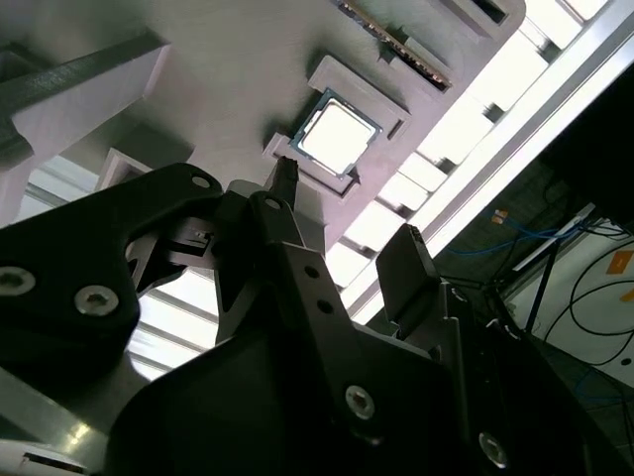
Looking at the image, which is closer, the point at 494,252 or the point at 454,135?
the point at 454,135

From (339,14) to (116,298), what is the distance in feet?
0.59

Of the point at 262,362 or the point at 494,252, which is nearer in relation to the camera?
the point at 262,362

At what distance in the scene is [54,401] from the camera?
0.06m

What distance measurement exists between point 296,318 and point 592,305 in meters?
1.55

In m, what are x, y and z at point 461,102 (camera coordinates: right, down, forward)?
(0.084, -0.077, 0.224)

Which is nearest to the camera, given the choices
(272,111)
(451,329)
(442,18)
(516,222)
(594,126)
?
(451,329)

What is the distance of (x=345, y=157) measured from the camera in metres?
0.22

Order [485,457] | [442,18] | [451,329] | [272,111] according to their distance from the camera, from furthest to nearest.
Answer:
[272,111], [442,18], [451,329], [485,457]

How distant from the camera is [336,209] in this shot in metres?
0.26

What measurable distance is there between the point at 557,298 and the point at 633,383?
0.65 metres

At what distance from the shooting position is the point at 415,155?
9.50 inches

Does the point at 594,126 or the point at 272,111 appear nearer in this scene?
the point at 272,111

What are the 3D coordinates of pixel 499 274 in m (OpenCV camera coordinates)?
(0.646, 0.135, 1.369)

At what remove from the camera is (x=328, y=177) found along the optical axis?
23.2 centimetres

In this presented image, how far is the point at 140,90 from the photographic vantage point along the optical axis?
0.20 m

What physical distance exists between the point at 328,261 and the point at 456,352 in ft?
0.65

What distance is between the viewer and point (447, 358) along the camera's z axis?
0.09m

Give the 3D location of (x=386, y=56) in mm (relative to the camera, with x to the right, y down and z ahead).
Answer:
(36, -90, 196)

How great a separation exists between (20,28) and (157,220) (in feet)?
0.60

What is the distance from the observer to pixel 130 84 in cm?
17.9

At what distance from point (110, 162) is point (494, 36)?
7.54 inches

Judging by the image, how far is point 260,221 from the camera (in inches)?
4.10
